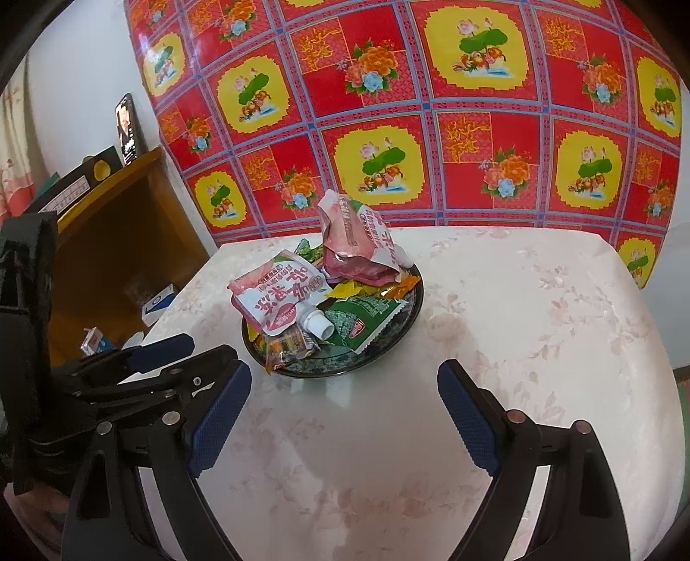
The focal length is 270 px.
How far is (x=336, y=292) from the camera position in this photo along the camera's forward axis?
0.688 feet

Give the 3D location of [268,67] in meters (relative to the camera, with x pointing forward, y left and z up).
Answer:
(0.243, 0.101, 0.286)

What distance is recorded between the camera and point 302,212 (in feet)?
1.312

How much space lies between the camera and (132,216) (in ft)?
1.505

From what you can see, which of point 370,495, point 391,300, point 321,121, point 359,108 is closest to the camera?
point 370,495

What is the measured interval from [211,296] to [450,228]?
0.330 meters

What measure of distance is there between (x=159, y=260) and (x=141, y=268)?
149 millimetres

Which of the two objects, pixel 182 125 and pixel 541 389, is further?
pixel 182 125

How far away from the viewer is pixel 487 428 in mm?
66

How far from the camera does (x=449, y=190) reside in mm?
306

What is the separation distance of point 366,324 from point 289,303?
63 mm

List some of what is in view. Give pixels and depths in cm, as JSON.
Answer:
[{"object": "white tablecloth", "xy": [539, 302], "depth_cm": 19.1}, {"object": "green packet", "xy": [367, 319], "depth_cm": 18.3}, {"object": "round dark plate", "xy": [385, 345], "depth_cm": 19.1}]

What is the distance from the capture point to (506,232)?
27.4 centimetres

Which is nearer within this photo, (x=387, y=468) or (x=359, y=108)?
(x=387, y=468)

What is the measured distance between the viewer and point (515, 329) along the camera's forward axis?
183mm

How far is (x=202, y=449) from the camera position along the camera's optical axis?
0.202 ft

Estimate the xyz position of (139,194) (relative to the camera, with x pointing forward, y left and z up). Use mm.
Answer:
(402, 433, 198)

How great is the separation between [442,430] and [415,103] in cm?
32.0
